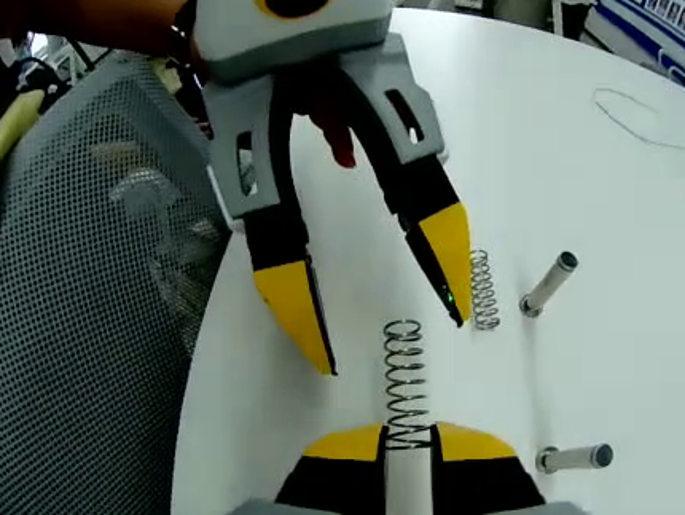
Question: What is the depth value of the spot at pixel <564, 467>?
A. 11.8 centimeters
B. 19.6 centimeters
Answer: A

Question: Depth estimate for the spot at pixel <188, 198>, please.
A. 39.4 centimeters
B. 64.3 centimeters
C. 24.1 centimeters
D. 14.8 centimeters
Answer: C

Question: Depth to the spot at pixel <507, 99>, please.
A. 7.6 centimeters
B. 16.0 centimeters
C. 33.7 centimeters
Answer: C

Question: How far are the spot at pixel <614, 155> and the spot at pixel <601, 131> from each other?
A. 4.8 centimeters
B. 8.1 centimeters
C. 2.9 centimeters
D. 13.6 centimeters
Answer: A

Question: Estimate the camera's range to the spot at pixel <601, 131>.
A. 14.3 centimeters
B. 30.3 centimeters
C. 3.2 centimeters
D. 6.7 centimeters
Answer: B

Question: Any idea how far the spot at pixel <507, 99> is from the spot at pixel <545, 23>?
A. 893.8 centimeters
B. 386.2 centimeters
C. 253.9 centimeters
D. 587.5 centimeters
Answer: C

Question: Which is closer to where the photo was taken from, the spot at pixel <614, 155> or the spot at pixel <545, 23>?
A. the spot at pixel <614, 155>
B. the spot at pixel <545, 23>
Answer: A

